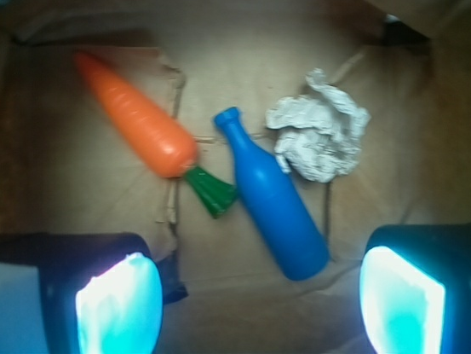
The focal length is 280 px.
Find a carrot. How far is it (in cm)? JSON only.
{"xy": [161, 142], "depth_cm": 14.8}
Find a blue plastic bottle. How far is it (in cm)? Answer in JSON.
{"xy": [267, 192], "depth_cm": 16.1}
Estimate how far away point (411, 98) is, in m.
0.187
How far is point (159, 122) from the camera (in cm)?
15.1
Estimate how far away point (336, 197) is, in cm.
19.0
